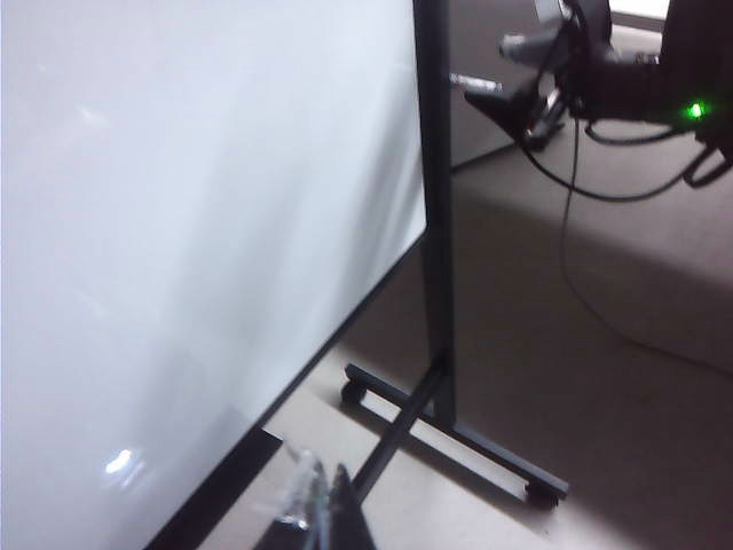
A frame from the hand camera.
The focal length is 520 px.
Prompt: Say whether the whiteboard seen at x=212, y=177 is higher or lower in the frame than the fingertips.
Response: higher

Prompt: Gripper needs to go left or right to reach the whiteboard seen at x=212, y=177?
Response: left

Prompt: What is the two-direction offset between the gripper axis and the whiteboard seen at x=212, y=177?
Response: left by 10.3 centimetres, down by 3.1 centimetres

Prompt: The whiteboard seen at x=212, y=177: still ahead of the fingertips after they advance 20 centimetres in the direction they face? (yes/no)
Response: yes

